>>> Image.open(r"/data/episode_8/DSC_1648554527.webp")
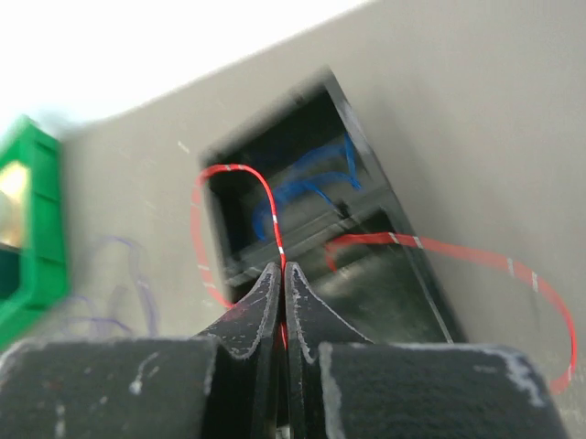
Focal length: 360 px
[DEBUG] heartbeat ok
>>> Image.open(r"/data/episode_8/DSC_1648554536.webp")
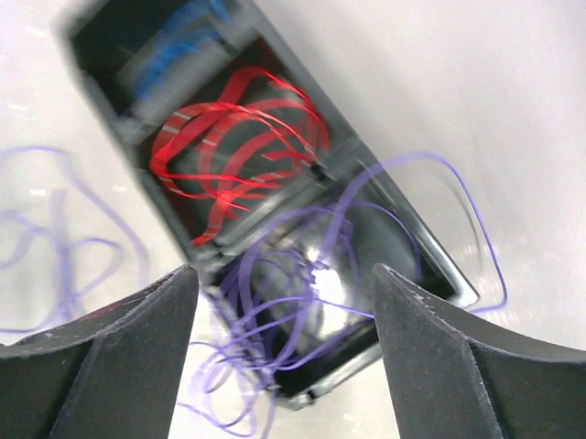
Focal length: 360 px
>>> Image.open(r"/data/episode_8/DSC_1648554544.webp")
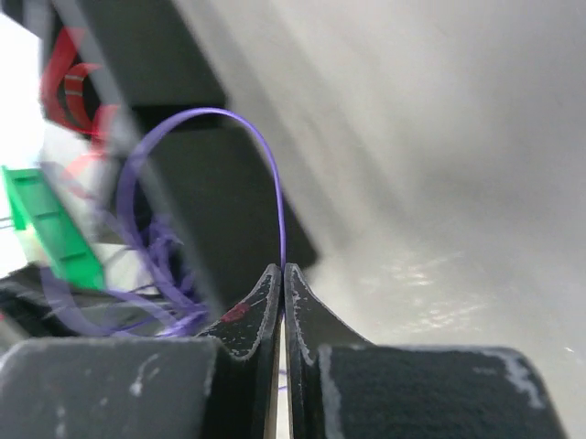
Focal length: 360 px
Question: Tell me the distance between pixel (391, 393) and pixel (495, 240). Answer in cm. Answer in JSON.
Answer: {"answer_cm": 13.5}

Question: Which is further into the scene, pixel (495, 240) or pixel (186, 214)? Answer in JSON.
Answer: {"answer": "pixel (186, 214)"}

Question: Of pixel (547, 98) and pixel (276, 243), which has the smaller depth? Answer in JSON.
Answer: {"answer": "pixel (547, 98)"}

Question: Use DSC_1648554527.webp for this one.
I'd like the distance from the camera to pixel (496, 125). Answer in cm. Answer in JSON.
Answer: {"answer_cm": 28.6}

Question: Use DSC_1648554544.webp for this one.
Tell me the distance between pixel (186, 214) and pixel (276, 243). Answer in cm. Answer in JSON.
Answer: {"answer_cm": 5.4}

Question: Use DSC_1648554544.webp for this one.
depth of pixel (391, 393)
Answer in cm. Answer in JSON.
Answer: {"answer_cm": 3.1}

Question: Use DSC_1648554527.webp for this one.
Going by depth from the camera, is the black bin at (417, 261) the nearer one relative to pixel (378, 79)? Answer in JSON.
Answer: {"answer": true}

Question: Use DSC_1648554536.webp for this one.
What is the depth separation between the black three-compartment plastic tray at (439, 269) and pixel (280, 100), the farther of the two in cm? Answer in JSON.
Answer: {"answer_cm": 11.1}

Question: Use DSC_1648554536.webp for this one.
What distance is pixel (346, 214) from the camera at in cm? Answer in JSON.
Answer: {"answer_cm": 31.0}

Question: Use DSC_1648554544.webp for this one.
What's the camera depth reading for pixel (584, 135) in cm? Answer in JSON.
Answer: {"answer_cm": 11.7}

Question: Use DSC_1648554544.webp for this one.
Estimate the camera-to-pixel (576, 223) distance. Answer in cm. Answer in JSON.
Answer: {"answer_cm": 12.4}

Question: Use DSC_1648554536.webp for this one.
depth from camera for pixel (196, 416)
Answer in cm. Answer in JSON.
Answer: {"answer_cm": 34.8}

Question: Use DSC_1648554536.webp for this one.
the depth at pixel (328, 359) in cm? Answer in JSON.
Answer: {"answer_cm": 25.3}

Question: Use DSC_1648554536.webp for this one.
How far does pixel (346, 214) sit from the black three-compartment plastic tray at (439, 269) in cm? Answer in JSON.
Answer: {"answer_cm": 10.8}

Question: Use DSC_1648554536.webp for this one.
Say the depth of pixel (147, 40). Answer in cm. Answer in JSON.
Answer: {"answer_cm": 34.2}

